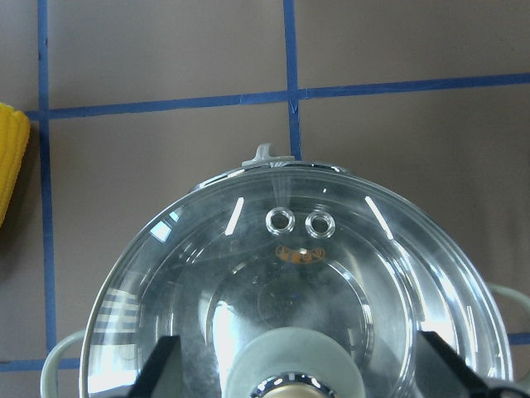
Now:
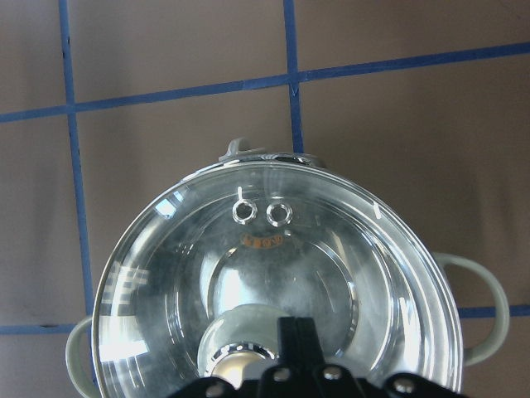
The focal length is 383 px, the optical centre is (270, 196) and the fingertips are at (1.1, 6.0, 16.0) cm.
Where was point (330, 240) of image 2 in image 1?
[345, 260]
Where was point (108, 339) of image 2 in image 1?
[98, 369]
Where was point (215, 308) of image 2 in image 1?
[214, 336]
